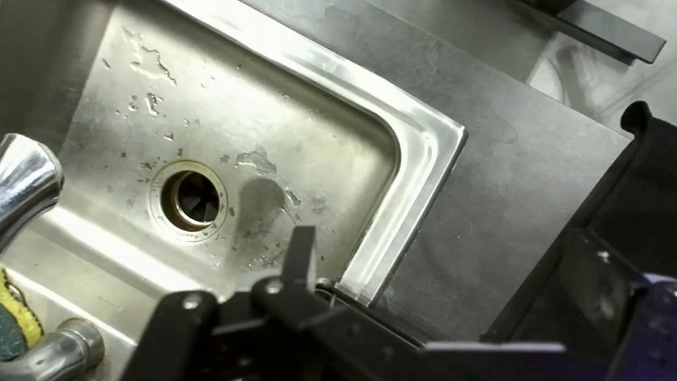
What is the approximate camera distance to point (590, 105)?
1229mm

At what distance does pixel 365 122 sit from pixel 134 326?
1.231 ft

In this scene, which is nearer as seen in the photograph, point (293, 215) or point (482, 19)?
point (293, 215)

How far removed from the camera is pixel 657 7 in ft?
3.829

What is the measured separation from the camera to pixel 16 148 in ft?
1.117

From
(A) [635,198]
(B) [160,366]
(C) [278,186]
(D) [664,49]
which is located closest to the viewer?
(B) [160,366]

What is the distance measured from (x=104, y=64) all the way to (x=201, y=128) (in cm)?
16.1

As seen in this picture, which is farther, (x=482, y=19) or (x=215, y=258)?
(x=482, y=19)

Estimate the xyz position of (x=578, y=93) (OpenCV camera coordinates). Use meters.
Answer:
(0.651, -0.264, 1.229)

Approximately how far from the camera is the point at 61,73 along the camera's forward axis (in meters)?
0.634

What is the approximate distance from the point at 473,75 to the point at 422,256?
0.614ft

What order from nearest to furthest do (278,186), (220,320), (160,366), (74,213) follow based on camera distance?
(160,366) < (220,320) < (278,186) < (74,213)

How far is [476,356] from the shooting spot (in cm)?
9.3

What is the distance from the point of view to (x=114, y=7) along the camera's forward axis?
62.2cm

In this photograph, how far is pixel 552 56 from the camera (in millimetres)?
1222

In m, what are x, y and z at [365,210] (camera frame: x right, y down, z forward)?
(0.035, 0.026, 0.591)

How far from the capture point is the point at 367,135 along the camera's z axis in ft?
1.924

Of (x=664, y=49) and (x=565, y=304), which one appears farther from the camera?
(x=664, y=49)

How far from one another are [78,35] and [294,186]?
34.6 cm

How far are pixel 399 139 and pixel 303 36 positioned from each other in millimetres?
141

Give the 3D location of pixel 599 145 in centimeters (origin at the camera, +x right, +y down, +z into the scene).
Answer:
(24.7, -4.3, 42.7)

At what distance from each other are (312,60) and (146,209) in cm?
35.7

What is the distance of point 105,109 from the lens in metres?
0.656
